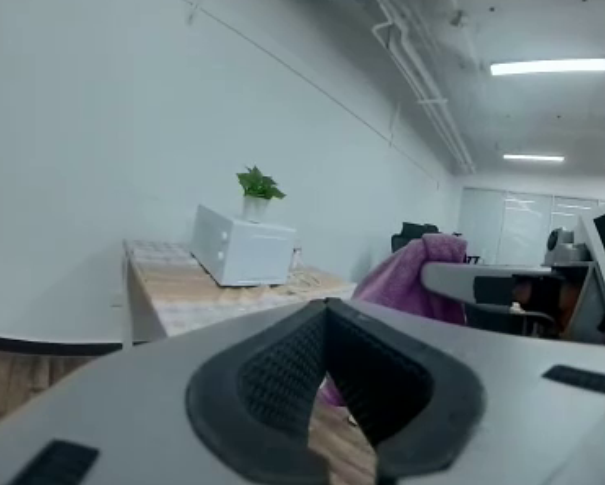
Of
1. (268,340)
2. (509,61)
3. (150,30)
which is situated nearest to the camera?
(268,340)

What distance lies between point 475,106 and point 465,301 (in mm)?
5295

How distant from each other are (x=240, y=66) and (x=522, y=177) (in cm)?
669.3

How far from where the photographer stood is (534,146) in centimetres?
403.9

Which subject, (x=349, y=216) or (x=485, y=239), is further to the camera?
(x=485, y=239)

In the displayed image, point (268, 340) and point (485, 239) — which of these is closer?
point (268, 340)

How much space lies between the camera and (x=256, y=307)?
0.835 m

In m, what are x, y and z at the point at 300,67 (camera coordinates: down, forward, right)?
(-1.392, 1.653, -0.032)

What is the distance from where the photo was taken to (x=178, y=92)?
1.149 metres

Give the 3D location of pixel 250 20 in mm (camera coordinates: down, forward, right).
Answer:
(-1492, 1241, -397)

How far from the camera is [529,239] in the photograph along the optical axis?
15.045ft

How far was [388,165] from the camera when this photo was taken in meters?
2.988

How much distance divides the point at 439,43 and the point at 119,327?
437.9 cm

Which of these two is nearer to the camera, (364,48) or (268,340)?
(268,340)

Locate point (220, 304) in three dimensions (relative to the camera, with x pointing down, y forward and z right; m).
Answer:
(0.203, 0.792, -0.259)

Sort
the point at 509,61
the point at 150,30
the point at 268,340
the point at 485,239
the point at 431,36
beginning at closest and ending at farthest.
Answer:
the point at 268,340, the point at 150,30, the point at 509,61, the point at 431,36, the point at 485,239

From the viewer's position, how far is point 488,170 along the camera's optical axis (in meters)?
5.108

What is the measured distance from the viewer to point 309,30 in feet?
5.176

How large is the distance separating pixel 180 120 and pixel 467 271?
1.512 meters

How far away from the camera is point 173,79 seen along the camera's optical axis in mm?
1102

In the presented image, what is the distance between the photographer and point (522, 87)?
2.495 meters

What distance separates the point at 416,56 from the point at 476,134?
4.026m

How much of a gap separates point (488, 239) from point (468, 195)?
48.81 inches
